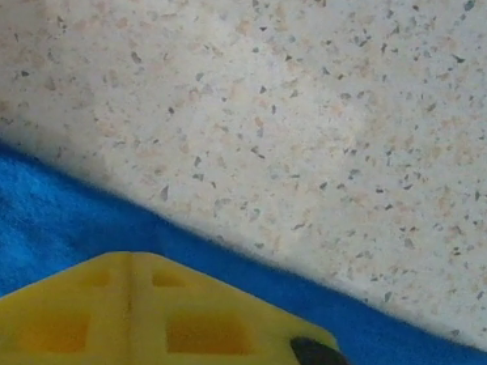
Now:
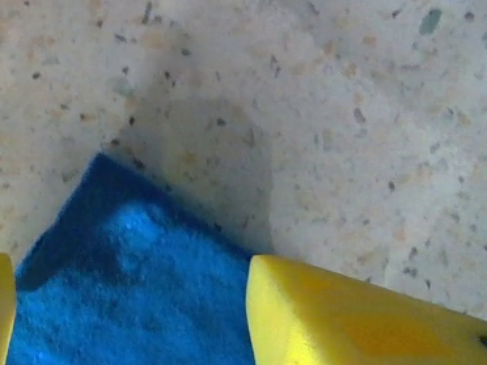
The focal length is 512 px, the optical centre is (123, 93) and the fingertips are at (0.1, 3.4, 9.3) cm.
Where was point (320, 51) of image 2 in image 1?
[95, 10]
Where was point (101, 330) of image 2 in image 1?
out of view
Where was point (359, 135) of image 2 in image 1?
[138, 72]
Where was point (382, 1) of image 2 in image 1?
out of view
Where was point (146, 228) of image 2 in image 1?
out of view
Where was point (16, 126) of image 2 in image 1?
out of view
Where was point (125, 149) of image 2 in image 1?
out of view
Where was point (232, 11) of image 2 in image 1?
out of view
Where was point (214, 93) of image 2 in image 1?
[15, 51]
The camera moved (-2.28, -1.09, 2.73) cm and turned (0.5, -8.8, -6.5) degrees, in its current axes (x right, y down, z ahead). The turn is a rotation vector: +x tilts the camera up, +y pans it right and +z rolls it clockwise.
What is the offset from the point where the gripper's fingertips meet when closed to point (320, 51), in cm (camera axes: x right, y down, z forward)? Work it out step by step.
In image 1: (95, 10)
Lens distortion: small
With the camera's turn undone = (95, 10) rotated by (-0.5, 8.8, 6.5) degrees = (183, 16)
Disparity in x = 183 - 320 = -137 px
Pixels from centre = 183 - 123 = 60 px
Depth = (focal length * move right - pixels from centre * move ahead) / disparity = (512 * (-2.28) - 60 * 2.73) / (-137) = (-1167.36 - 163.8) / (-137) = -1331.16 / (-137) = 9.7 cm
Right of the camera = (x - centre x) * depth / focal length = (320 - 123) * 9.7 / 512 = 3.7 cm
Down from the camera = (y - centre y) * depth / focal length = (51 - 93) * 9.7 / 512 = -0.8 cm
From the fingertips = (right, down, depth) - fingertips = (3.7, -0.8, 9.7) - (0.1, 3.4, 9.3) = (3.6, -4.2, 0.4) cm
If I closed now, would that point be between the fingertips? no
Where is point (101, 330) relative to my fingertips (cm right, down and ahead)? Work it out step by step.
In image 1: out of view, so can't triangulate
Depth by eye: about 10.3 cm
Right of the camera = (x - centre x) * depth / focal length = (101 - 123) * 10.3 / 512 = -0.4 cm
Down from the camera = (y - centre y) * depth / focal length = (330 - 93) * 10.3 / 512 = 4.8 cm
From the fingertips = (right, down, depth) - fingertips = (-0.4, 4.8, 10.3) - (0.1, 3.4, 9.3) = (-0.5, 1.4, 1.0) cm
If I closed now, would that point be between the fingertips? maybe
